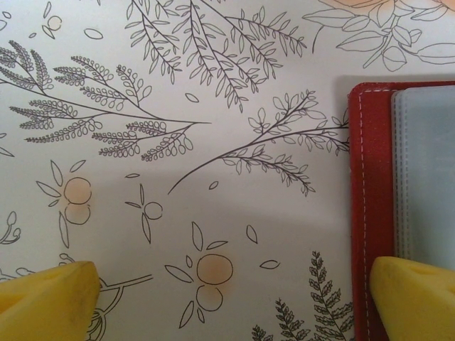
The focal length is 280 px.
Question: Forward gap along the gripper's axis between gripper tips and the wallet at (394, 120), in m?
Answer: 0.022 m

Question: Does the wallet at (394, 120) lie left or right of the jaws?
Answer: right

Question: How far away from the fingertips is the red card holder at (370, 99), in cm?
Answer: 7.6 cm

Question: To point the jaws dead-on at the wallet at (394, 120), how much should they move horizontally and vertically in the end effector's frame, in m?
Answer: right: 0.054 m, up: 0.047 m

